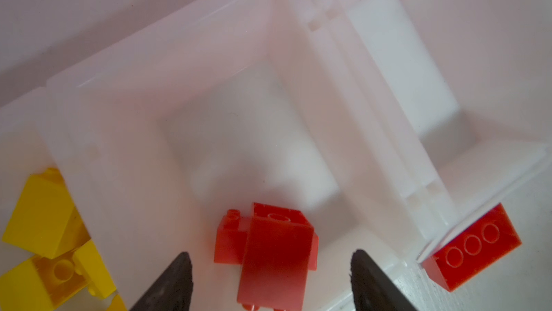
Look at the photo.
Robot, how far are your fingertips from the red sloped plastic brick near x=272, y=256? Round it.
About 1 inch

